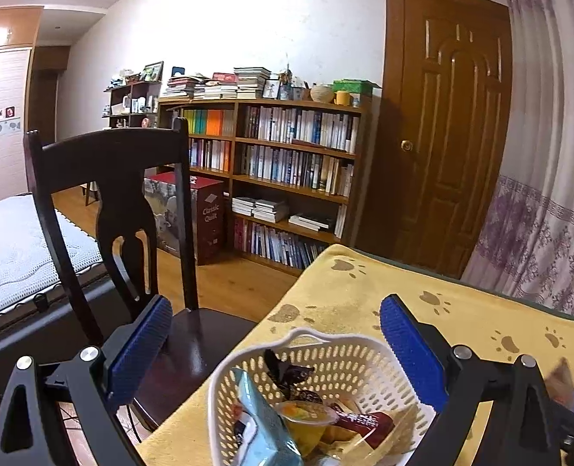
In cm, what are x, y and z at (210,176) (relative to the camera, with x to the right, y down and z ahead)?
(-55.8, -41.0, 185.5)

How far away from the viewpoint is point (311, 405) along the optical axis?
18.1 centimetres

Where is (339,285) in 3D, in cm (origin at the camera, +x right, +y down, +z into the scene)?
(8.0, 8.0, 39.4)

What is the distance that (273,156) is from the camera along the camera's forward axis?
1.638m

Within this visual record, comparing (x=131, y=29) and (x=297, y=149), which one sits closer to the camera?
(x=297, y=149)

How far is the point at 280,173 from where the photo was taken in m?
1.657

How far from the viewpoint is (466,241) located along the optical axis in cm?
143.4

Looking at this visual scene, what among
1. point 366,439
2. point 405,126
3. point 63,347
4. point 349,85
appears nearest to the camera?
point 366,439

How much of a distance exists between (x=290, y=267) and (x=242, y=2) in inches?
81.97

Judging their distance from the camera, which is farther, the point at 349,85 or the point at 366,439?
the point at 349,85

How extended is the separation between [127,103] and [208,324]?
2.523 metres

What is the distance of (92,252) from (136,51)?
8.063 ft

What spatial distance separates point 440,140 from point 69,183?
169.4 cm

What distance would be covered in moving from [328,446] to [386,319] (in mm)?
137

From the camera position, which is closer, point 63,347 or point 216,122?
point 63,347

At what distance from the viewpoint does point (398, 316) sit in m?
0.096

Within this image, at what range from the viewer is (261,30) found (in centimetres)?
150.7

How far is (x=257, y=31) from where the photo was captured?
152.2 centimetres

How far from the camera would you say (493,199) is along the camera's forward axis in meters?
1.132

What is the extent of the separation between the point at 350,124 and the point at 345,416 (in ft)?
4.769

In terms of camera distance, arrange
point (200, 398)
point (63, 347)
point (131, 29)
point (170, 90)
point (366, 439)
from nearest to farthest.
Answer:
point (366, 439) < point (200, 398) < point (63, 347) < point (170, 90) < point (131, 29)

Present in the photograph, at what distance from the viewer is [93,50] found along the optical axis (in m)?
2.398

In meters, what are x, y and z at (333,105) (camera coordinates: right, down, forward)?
(0.257, -0.689, 1.313)
